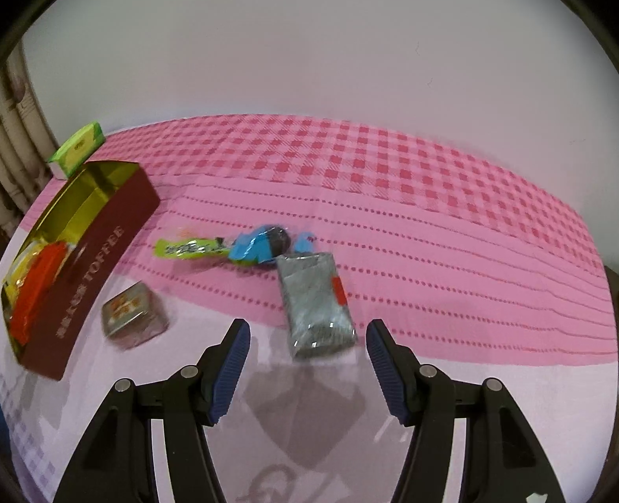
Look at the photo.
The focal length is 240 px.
Is the green candy stick further away from the camera than the spot at x=335, y=467? True or false? If it isn't there, say "none".
true

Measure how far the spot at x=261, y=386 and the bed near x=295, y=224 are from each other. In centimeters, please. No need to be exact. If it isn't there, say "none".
none

Measure the straight-line distance from the blue-wrapped candy near x=261, y=242 to the spot at x=466, y=387. In centimeters, please. No need to be exact. If it isn't there, say "none".
14 cm

